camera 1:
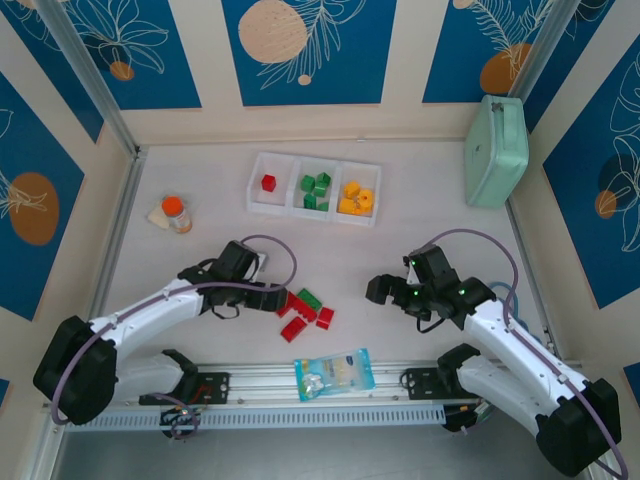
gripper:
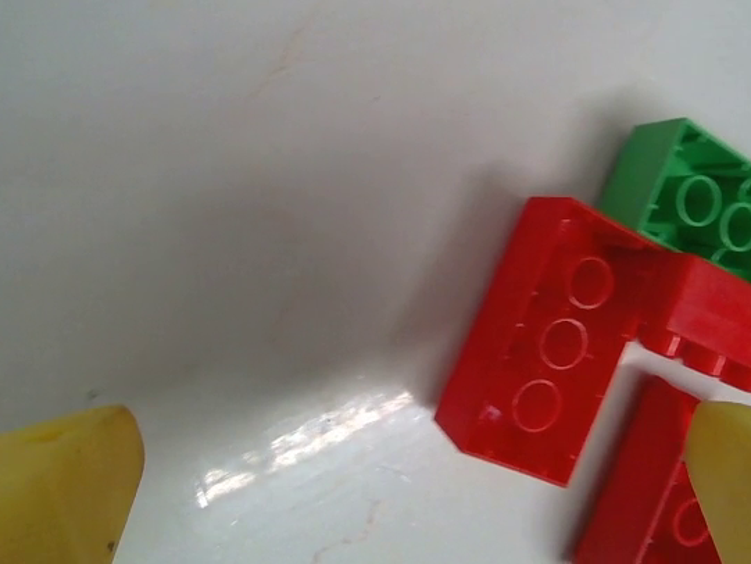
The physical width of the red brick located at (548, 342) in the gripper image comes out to 3.6cm.
